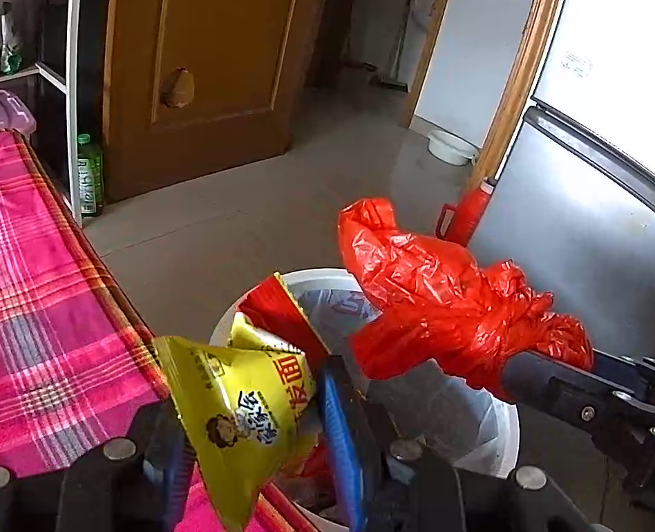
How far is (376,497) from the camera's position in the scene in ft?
0.24

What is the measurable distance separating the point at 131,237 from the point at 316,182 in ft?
2.46

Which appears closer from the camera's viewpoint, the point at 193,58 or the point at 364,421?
the point at 364,421

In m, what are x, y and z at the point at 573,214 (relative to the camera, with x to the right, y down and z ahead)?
(0.381, -0.075, 0.570)

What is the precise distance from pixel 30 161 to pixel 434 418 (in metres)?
0.45

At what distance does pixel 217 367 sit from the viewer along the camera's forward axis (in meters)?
0.09

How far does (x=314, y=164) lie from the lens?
1.69m

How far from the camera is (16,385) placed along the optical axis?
6.42 inches

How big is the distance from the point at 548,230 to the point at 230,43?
3.348 feet

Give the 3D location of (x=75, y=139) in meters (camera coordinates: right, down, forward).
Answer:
(-0.587, -0.304, 0.846)

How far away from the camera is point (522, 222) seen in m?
0.63

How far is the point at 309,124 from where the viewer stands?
6.767 feet

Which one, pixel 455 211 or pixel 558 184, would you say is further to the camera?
pixel 455 211

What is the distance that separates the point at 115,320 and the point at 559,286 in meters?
0.64

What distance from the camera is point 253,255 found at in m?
1.14

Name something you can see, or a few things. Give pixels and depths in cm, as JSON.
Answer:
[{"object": "yellow snack wrapper", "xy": [247, 405], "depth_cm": 9.4}, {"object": "bin", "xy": [495, 446], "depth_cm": 28.6}, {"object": "red bag", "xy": [445, 307], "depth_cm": 15.4}]

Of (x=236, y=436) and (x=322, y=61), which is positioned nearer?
(x=236, y=436)

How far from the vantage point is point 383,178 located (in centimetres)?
178.3
